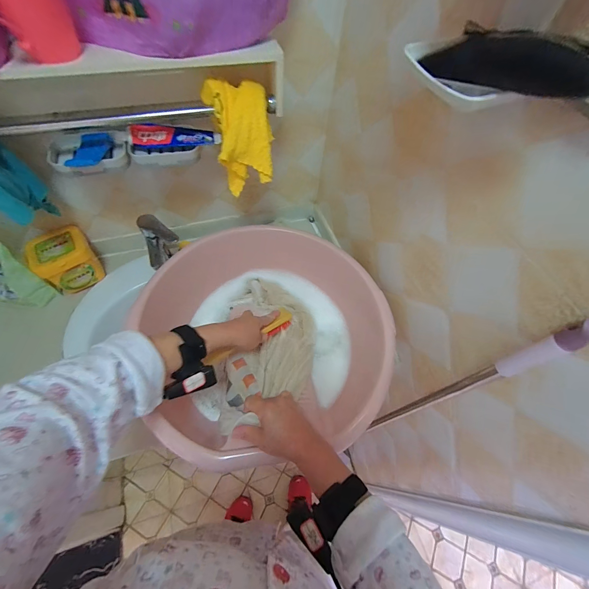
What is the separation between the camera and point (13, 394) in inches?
9.35

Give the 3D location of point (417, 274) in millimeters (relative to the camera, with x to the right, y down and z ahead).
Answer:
(213, -35, 483)

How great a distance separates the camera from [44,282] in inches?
25.81

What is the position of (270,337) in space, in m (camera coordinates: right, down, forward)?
(-0.050, 0.089, 0.580)

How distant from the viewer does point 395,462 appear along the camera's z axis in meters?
0.782

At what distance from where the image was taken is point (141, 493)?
1.084m

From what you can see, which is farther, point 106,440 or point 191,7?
point 191,7

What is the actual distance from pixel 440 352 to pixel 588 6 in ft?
1.391

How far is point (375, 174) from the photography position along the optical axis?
545 mm

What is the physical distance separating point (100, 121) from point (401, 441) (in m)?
0.937

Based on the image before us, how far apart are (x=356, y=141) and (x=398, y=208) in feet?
0.621

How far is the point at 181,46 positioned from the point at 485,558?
1.756 m

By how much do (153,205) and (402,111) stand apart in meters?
0.595

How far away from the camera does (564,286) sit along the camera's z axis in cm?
27.6

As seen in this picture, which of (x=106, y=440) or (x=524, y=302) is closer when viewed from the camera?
(x=106, y=440)

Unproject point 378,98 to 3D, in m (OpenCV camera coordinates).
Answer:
(0.145, -0.340, 0.484)

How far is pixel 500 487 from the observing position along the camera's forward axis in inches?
16.87

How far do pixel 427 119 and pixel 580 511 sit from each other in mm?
518

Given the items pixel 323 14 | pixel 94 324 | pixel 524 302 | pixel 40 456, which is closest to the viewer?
pixel 40 456

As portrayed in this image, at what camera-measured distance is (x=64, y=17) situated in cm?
36.8

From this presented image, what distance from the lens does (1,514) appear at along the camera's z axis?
0.176 m

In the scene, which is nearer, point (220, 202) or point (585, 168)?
point (585, 168)

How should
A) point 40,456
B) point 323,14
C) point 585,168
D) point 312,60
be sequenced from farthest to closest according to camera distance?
point 312,60, point 323,14, point 585,168, point 40,456
